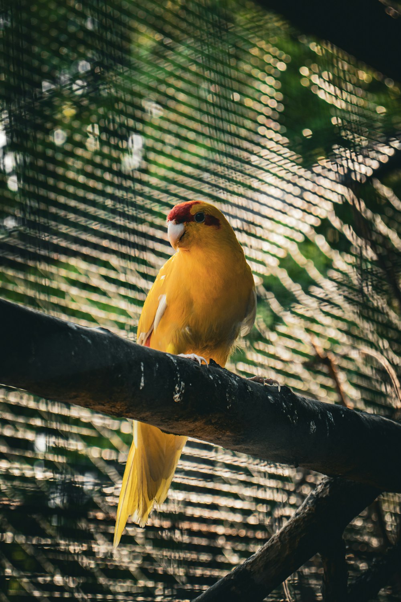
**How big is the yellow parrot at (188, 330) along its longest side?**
It comes to about 24.5 cm.

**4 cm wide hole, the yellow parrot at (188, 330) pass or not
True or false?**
False.

